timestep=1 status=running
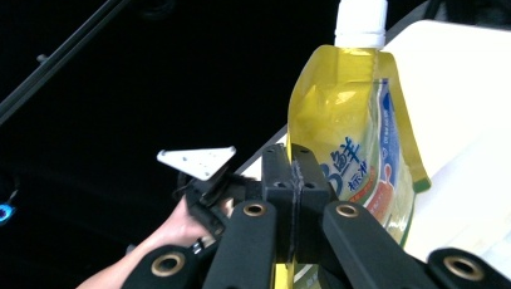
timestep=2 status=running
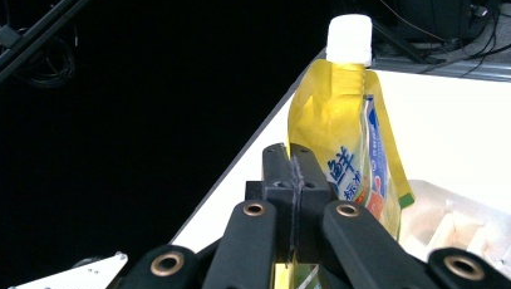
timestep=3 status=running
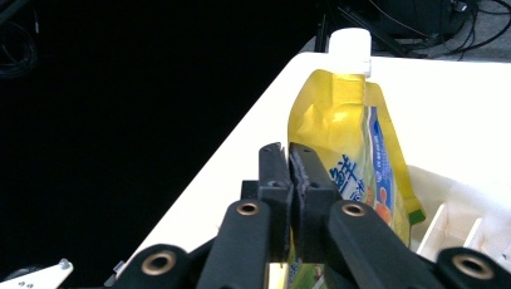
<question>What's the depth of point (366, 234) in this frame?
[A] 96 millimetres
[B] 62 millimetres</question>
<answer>B</answer>
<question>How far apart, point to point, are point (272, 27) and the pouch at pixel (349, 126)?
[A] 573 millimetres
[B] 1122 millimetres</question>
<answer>B</answer>
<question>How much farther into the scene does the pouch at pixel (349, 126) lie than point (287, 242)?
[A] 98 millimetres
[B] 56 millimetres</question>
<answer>B</answer>
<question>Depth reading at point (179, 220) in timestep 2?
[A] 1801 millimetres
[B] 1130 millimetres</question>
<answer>B</answer>
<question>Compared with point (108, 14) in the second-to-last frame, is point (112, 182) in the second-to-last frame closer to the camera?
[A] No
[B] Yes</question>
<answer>A</answer>
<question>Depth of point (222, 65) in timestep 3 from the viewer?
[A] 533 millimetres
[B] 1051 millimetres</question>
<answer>B</answer>
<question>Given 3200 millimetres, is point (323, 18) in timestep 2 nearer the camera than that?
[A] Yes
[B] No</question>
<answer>A</answer>
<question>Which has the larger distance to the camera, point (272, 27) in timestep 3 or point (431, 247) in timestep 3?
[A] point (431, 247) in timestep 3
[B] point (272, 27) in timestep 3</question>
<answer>B</answer>
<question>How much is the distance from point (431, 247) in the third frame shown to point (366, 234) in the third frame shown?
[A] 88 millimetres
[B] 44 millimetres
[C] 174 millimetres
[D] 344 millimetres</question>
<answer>C</answer>
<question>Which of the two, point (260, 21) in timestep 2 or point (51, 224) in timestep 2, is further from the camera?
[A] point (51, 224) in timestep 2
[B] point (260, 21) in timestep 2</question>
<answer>B</answer>
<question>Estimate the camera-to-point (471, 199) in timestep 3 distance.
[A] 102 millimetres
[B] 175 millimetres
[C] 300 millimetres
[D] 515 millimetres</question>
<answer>B</answer>
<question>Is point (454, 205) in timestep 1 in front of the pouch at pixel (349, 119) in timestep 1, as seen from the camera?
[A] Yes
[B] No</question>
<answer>B</answer>
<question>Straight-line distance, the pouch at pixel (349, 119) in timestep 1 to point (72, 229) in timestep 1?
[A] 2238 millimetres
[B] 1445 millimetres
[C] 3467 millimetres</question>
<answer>B</answer>
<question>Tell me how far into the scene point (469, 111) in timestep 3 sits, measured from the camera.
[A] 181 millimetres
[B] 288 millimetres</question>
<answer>B</answer>
